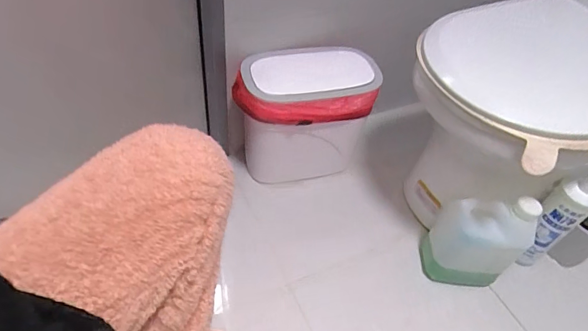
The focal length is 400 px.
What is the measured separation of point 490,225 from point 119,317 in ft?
2.08

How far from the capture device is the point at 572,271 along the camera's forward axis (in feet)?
3.01

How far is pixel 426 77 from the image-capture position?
75.2 centimetres

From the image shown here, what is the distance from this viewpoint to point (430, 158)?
88.0cm

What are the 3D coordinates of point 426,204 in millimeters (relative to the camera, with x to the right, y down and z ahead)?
(299, 87, 905)

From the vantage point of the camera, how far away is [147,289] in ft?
1.30

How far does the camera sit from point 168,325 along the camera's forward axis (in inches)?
18.17

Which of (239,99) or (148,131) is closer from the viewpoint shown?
(148,131)

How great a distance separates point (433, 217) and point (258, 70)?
50.1 centimetres

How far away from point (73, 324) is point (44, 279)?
0.161 ft

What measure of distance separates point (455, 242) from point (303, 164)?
38.4 centimetres

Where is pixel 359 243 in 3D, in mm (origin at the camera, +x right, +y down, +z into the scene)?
(145, 173, 889)

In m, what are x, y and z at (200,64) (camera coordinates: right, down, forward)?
(-0.186, -0.201, 0.795)

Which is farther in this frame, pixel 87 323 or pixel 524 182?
pixel 524 182

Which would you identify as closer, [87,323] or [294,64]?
[87,323]

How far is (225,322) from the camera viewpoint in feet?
2.55

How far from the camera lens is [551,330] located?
95.2 cm

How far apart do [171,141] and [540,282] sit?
0.94 meters

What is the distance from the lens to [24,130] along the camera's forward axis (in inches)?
34.79

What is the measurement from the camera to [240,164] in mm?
995

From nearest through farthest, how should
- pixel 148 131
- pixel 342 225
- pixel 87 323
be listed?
pixel 87 323, pixel 148 131, pixel 342 225

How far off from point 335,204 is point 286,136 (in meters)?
0.22

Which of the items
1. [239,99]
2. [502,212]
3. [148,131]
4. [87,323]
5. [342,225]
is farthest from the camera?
[342,225]
